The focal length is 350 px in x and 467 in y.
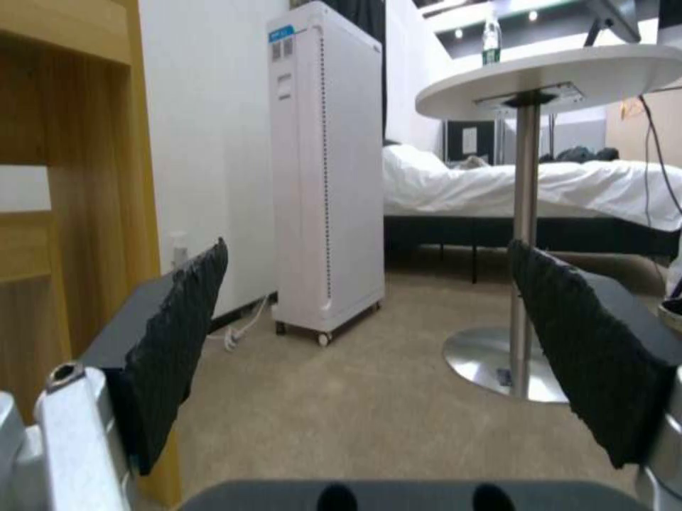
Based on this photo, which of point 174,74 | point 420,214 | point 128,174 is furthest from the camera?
point 420,214

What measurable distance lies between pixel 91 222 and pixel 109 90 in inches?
8.35

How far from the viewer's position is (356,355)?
1317mm

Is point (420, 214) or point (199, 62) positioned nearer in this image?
point (199, 62)

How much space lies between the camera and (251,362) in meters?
1.30

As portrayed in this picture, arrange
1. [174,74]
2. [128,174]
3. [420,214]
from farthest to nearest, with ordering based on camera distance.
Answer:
[420,214] > [174,74] > [128,174]

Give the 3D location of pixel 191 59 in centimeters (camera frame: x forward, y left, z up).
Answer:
(141.7, 62.0, 60.6)

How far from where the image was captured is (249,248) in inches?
68.51

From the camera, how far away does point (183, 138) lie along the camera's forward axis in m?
1.41

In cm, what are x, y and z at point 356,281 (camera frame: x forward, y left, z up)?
(153.3, -6.8, -8.7)

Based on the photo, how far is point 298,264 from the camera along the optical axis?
4.580 feet

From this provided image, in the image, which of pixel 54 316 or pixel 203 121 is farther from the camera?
pixel 203 121

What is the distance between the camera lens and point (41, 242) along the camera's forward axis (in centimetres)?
63.1

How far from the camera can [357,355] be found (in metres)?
1.30

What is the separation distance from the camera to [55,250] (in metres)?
0.65

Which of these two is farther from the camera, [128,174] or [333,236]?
[333,236]

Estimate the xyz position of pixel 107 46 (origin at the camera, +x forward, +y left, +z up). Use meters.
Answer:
(0.570, 0.389, 0.261)

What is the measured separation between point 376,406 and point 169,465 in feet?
1.78

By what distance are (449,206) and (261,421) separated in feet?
5.11

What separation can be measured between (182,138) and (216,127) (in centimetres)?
17.9

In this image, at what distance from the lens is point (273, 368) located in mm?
1243

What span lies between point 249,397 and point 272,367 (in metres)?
0.18

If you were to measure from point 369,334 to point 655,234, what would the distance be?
1449mm
